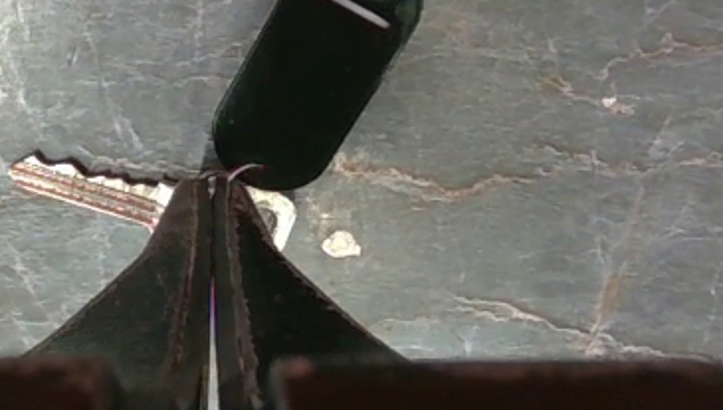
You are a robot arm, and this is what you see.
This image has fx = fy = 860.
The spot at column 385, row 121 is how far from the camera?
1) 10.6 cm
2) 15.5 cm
2)
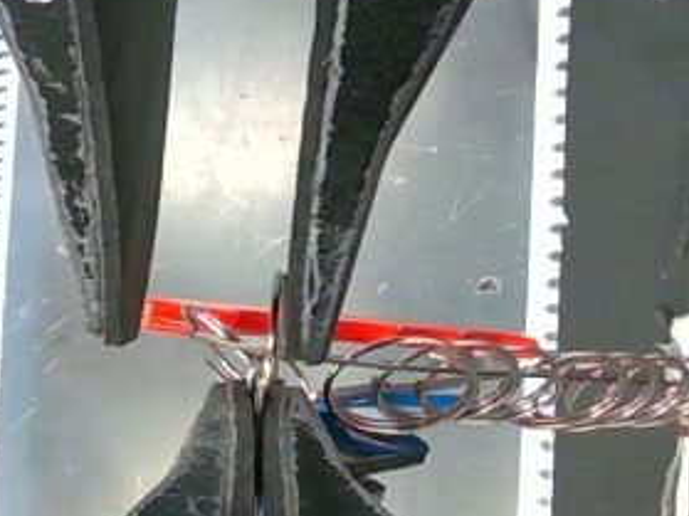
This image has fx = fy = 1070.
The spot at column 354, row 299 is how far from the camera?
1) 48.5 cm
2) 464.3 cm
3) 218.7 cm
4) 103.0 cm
1)
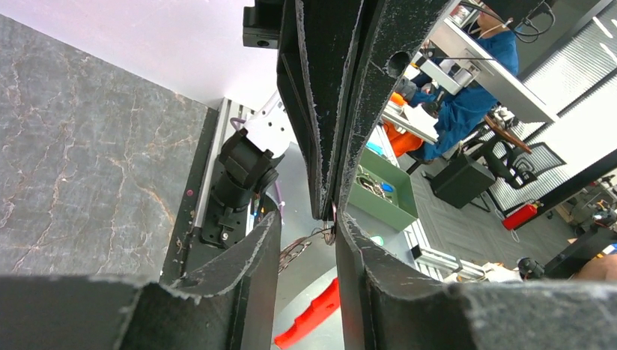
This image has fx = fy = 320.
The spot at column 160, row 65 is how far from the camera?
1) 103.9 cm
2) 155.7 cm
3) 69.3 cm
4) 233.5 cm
3)
